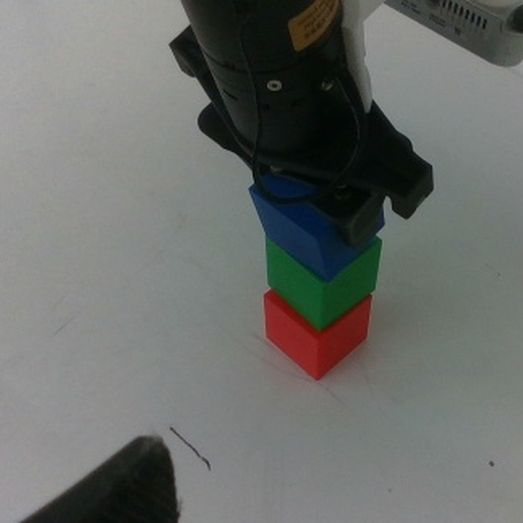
Give the horizontal offset in the image from the fingertips to the green cube. In mm, please.

32 mm left.

fingertips to the green cube, forward component along the approach axis only in mm?

297 mm.

